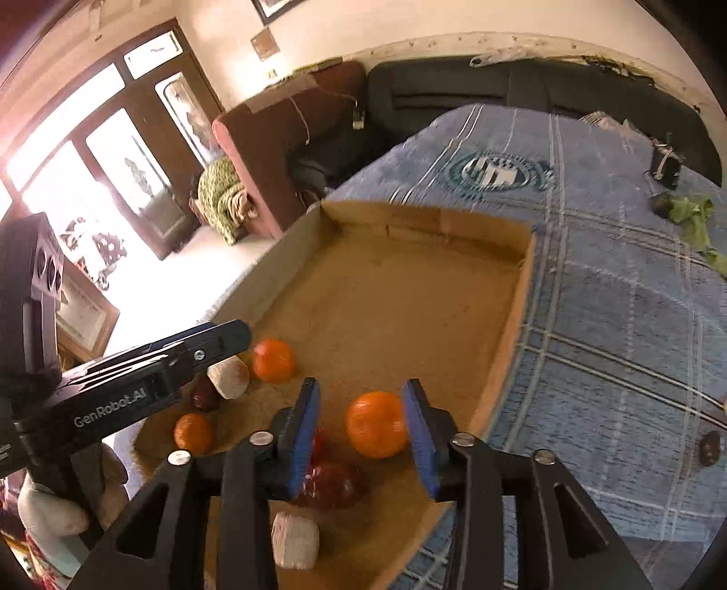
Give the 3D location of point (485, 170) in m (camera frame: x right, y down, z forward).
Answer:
(0.155, -0.175, 0.285)

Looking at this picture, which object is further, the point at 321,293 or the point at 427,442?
the point at 321,293

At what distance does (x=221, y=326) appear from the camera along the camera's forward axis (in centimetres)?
13.9

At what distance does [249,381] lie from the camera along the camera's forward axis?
7.89 inches

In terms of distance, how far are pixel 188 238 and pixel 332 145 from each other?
7.330 ft

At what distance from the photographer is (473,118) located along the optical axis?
1.275ft

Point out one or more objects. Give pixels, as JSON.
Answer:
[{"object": "blue cloth", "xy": [614, 318]}, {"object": "shallow cardboard tray", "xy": [505, 340]}]

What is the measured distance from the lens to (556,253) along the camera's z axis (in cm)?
18.1

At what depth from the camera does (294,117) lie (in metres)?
1.157

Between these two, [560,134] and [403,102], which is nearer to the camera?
[560,134]

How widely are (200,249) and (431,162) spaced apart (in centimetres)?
253.6

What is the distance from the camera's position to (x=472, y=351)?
0.165 m

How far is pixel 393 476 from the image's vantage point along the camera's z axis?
13.3 centimetres

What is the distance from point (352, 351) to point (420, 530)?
123 millimetres

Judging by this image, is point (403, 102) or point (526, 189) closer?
point (526, 189)

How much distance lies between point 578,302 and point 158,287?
293.7 cm

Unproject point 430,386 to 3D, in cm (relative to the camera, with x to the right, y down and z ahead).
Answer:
(4.2, 4.4, 15.9)

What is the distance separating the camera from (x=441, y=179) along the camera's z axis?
0.970 feet
